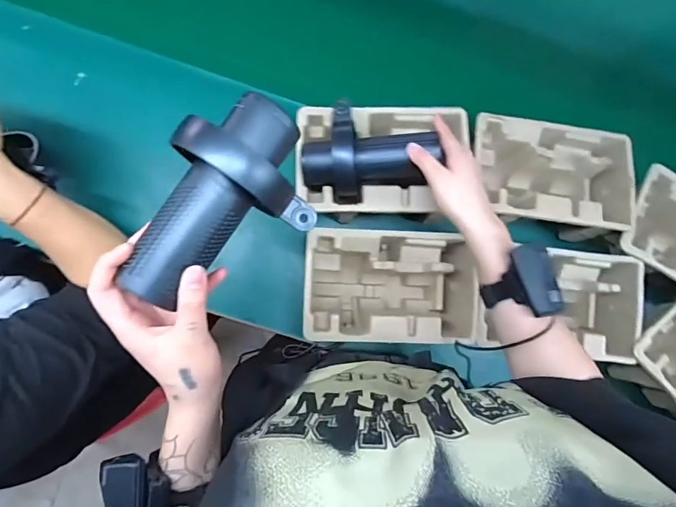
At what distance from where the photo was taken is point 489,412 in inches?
10.60

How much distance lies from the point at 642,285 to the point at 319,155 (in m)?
0.47

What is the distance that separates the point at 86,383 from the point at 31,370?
0.06 metres

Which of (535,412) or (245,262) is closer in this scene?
(535,412)

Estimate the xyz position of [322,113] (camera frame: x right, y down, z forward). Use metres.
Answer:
(-0.020, -0.183, 0.560)

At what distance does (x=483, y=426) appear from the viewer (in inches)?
10.24

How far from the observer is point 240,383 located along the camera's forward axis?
24.28 inches

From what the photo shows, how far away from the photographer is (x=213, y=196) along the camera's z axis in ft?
1.01

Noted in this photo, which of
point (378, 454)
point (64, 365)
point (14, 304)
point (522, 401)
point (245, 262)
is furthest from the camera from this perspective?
point (245, 262)

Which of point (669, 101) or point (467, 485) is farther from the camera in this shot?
point (669, 101)

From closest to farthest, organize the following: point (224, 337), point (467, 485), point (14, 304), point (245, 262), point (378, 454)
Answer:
point (467, 485) < point (378, 454) < point (14, 304) < point (245, 262) < point (224, 337)

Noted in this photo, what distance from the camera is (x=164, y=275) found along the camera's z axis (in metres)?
0.30

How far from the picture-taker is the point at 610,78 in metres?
1.20

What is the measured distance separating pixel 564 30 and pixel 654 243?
2.462 ft

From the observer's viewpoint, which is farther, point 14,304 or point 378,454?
point 14,304

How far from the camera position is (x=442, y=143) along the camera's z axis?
1.678 feet

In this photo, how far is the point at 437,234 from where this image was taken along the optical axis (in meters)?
0.56

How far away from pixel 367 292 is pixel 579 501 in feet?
1.50

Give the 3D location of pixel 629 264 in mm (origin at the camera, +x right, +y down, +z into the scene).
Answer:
(396, 15, 581)

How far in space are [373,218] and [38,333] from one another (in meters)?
0.44

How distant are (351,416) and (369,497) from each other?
0.07 meters

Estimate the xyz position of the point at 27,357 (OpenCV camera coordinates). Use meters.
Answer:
(-0.319, 0.107, 0.439)

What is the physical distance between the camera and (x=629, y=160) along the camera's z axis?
23.15 inches
